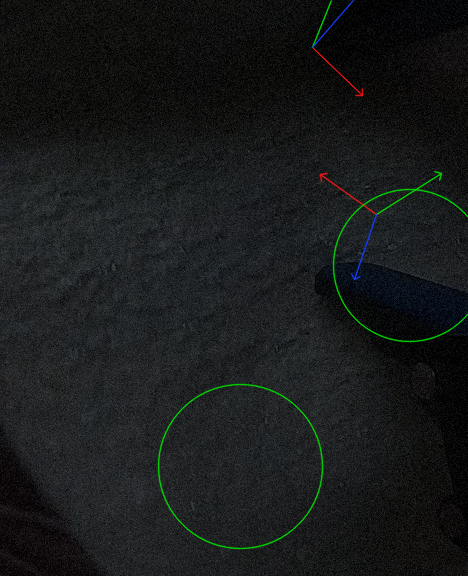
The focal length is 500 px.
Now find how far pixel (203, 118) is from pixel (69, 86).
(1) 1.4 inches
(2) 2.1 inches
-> (1) 1.4 inches
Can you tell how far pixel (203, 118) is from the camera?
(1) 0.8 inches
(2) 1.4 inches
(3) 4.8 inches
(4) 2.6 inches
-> (3) 4.8 inches
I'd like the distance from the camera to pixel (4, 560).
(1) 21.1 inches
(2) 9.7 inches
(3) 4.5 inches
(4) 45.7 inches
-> (2) 9.7 inches
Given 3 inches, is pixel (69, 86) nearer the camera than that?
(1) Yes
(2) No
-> (2) No
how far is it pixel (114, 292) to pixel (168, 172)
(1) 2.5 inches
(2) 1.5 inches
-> (2) 1.5 inches
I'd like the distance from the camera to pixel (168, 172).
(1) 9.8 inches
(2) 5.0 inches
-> (2) 5.0 inches
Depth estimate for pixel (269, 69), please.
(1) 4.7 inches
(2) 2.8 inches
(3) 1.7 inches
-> (1) 4.7 inches
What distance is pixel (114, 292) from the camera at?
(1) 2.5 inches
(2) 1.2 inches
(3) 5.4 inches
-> (3) 5.4 inches
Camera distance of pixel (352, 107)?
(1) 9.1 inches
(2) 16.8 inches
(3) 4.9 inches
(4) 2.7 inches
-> (3) 4.9 inches
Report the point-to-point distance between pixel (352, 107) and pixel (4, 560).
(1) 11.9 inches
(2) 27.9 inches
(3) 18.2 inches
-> (1) 11.9 inches
